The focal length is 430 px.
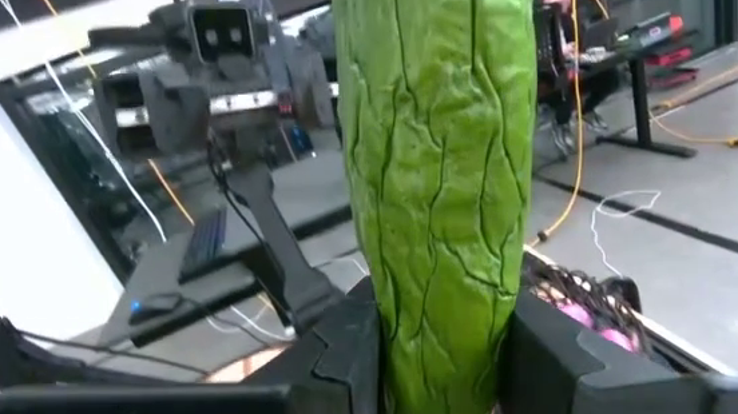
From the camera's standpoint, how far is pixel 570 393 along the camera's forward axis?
2.29 inches

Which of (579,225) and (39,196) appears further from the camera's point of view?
(39,196)

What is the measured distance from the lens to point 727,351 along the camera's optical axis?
137.2cm

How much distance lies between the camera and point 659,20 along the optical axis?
2403 mm

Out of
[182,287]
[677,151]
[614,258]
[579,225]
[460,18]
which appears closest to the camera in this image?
[460,18]

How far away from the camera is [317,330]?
2.94 inches

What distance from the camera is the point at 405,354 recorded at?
3.20 inches

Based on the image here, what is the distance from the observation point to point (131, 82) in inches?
12.53

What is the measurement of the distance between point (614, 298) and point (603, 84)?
9.774 ft

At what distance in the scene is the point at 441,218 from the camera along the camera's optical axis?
74mm

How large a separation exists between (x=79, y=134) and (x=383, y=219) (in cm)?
392.6

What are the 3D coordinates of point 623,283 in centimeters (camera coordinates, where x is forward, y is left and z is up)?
(59.5, -36.6, -11.0)

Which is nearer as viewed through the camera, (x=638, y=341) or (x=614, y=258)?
(x=638, y=341)

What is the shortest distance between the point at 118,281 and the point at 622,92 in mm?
4531

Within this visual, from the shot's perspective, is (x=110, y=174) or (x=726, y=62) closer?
(x=110, y=174)

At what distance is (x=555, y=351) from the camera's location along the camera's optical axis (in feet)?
0.211

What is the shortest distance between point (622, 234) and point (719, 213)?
46.7 centimetres

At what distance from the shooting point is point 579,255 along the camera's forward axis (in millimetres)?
2127

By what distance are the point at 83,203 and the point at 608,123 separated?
4196 millimetres

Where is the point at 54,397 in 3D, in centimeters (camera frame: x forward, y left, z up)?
(3.6, 2.5, -1.5)

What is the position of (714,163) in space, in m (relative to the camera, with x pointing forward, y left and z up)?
(2.479, -2.092, 0.264)

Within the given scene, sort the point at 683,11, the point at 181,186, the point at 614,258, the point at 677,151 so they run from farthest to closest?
1. the point at 683,11
2. the point at 181,186
3. the point at 677,151
4. the point at 614,258

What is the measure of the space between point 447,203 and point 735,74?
4.905 metres
